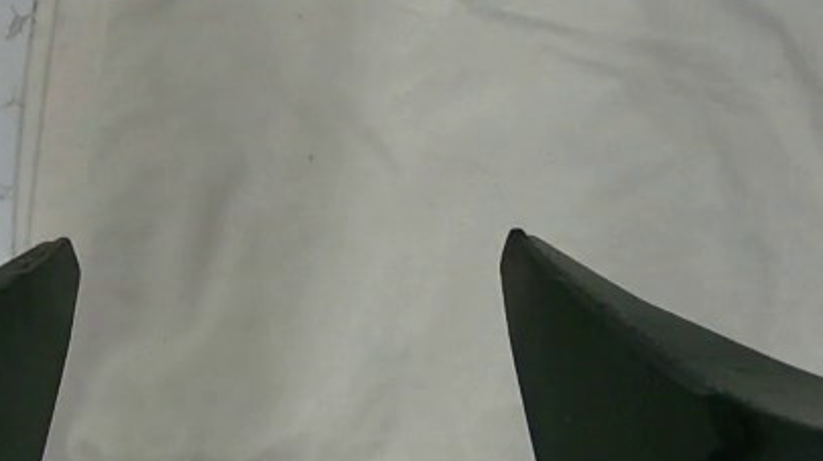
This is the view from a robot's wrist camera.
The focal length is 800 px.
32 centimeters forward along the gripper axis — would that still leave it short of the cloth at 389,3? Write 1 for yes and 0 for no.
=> 0
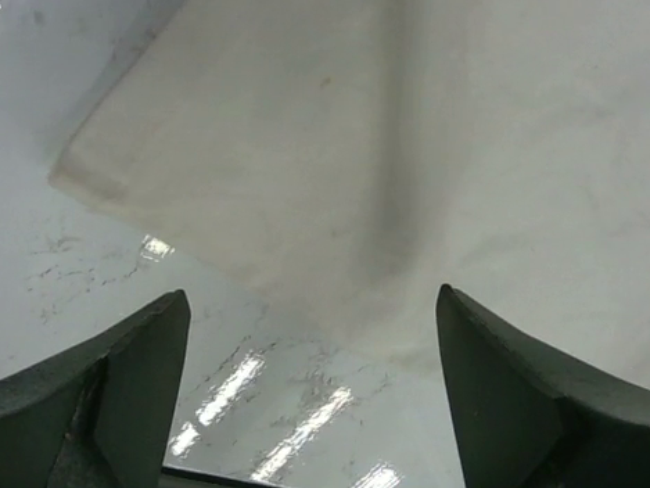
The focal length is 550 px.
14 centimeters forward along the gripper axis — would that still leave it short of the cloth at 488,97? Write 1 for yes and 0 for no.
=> 0
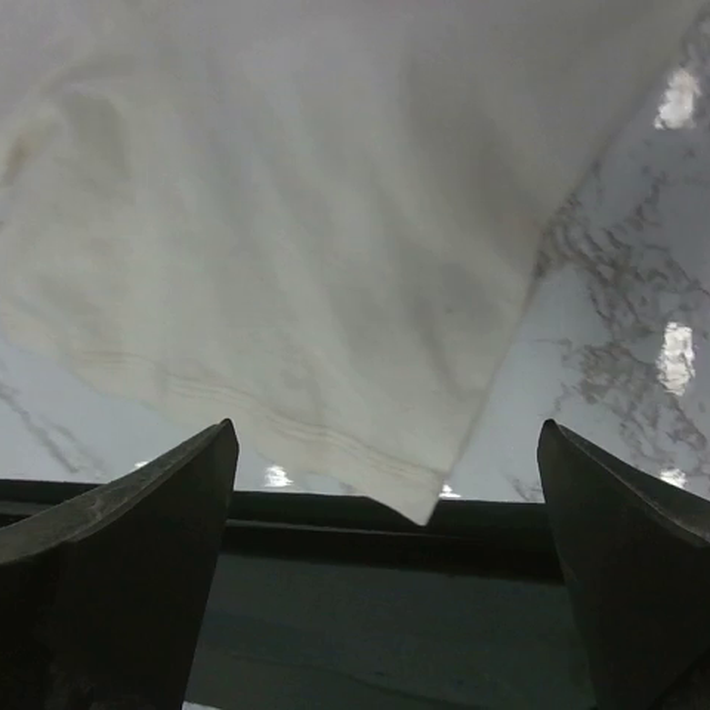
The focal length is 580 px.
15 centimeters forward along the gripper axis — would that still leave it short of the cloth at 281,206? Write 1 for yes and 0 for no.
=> 0
